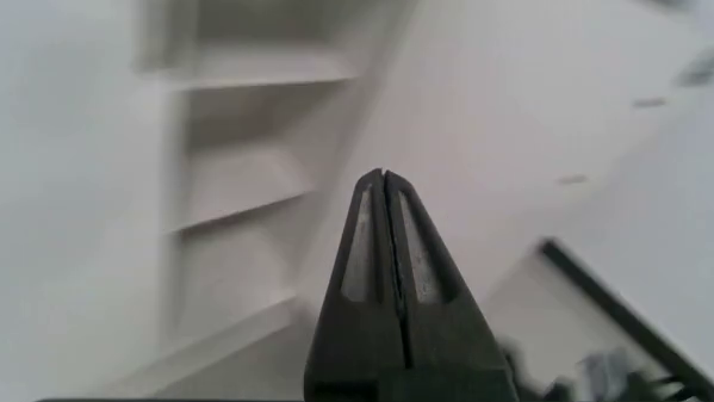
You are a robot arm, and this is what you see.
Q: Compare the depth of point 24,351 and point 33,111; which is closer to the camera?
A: Should be point 33,111.
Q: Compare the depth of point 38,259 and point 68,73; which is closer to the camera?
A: Should be point 68,73.
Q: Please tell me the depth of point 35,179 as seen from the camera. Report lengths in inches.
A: Depth: 8.2 inches.
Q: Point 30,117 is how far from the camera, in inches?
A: Looks like 7.6 inches.
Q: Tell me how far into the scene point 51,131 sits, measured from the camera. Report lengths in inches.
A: It's about 8.0 inches away.
